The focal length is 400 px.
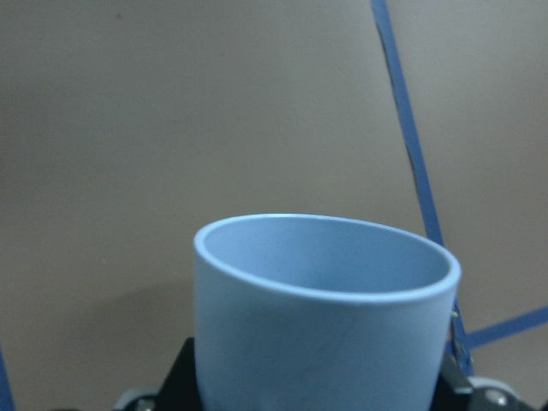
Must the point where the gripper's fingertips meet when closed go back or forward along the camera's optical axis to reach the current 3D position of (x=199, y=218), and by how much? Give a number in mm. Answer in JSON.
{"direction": "forward", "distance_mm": 44}

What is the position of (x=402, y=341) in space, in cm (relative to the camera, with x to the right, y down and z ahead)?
(3.3, 3.5, 10.3)

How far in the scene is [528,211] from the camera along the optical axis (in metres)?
0.260

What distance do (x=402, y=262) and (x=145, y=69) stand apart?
15.6 centimetres

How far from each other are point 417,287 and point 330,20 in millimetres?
155

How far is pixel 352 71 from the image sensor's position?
0.758ft

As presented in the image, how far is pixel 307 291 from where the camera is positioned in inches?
3.74

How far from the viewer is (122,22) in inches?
7.83

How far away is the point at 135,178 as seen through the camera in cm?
19.7

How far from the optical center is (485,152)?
252mm

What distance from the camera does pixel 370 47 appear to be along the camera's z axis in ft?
0.770

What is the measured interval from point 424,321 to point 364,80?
162 mm

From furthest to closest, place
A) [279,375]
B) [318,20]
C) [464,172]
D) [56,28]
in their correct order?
[464,172] → [318,20] → [56,28] → [279,375]

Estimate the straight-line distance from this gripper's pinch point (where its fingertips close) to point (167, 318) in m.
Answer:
0.076

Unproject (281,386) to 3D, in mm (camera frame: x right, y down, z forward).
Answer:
(1, 43, 95)

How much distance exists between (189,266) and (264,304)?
0.113 meters

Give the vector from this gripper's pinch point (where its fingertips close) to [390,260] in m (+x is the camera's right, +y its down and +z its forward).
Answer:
(0.037, -0.035, 0.008)

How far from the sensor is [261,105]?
216 mm

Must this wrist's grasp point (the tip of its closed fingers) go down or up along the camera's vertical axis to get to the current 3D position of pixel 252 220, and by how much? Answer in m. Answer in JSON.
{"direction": "up", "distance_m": 0.052}

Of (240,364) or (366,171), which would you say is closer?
(240,364)

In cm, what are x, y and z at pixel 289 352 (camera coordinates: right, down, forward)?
(0.3, 3.4, 9.3)

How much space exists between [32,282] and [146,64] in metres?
0.118

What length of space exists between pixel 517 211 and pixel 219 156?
0.195 m

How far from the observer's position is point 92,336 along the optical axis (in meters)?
0.189

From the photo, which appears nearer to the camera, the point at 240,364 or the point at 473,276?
the point at 240,364

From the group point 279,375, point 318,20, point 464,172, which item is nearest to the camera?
point 279,375
